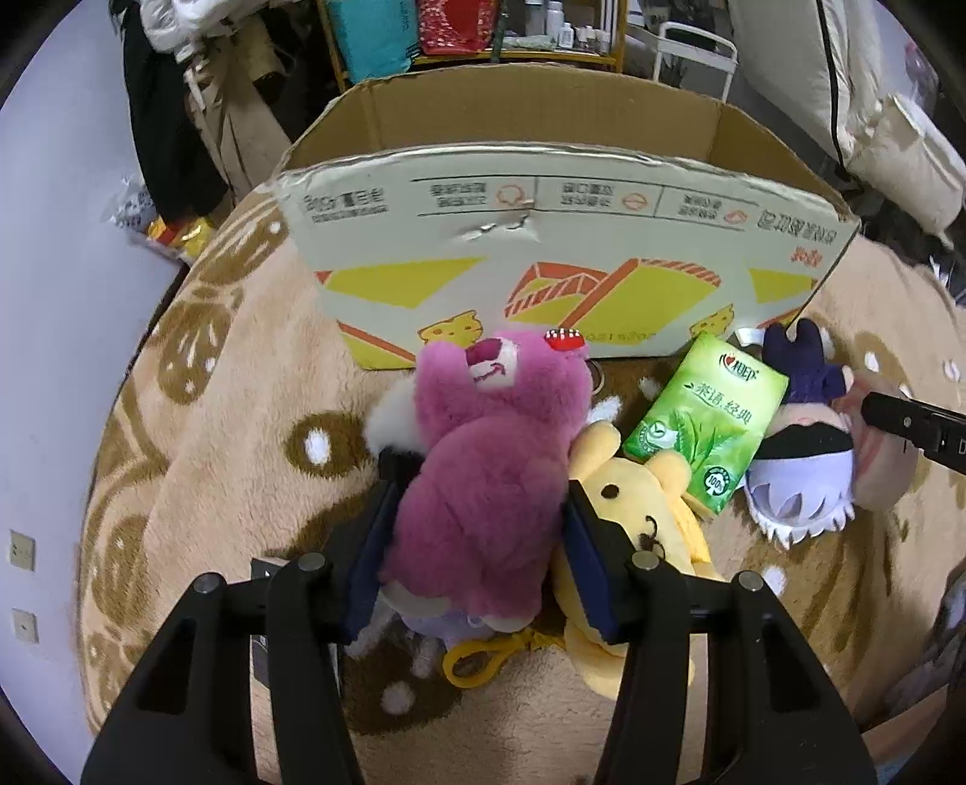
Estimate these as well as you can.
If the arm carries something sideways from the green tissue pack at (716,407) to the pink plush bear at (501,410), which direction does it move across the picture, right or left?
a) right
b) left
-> b
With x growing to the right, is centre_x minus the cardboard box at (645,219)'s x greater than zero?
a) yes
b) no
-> b
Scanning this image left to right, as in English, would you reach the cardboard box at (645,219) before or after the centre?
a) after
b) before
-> a
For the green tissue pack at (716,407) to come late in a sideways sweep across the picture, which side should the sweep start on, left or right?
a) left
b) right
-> a
